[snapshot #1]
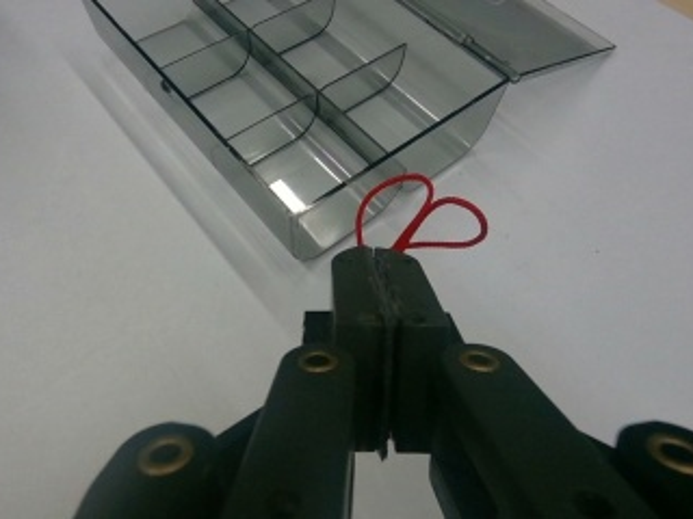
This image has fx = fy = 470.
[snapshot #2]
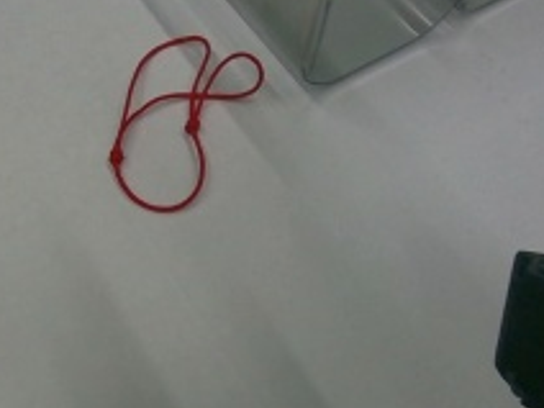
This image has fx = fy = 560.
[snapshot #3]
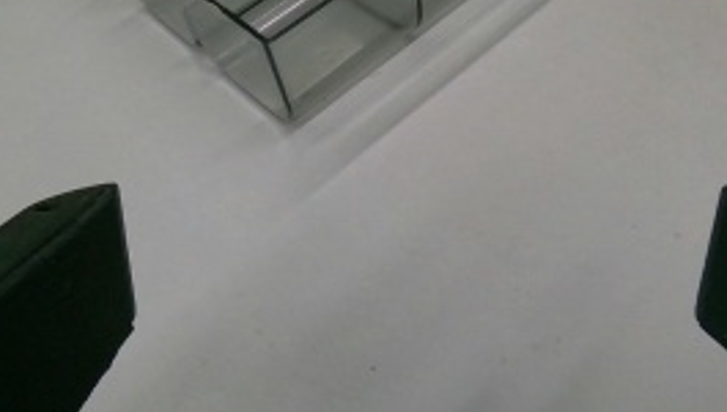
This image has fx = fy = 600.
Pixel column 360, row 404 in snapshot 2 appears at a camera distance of 14.2 cm.
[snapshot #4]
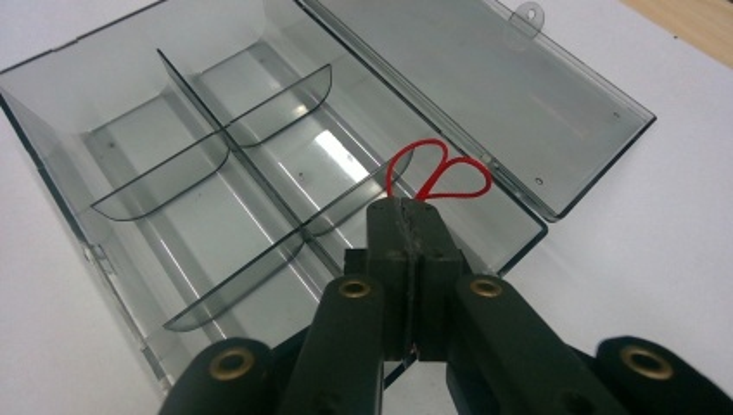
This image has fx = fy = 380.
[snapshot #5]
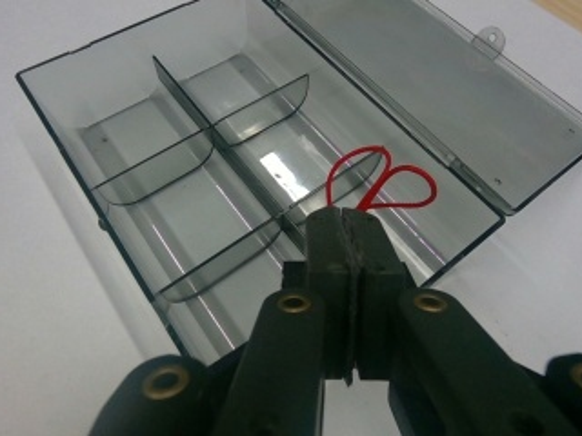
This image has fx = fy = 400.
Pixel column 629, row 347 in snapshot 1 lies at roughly 20.1 cm from the camera.
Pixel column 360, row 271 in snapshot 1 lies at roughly 9.7 cm from the camera.
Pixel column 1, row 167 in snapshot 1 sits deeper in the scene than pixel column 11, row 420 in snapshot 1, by 5.5 cm.
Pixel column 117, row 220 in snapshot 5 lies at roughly 19.8 cm from the camera.
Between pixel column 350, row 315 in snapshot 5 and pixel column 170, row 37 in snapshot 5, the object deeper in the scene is pixel column 170, row 37 in snapshot 5.
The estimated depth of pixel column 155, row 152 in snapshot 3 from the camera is 21.8 cm.
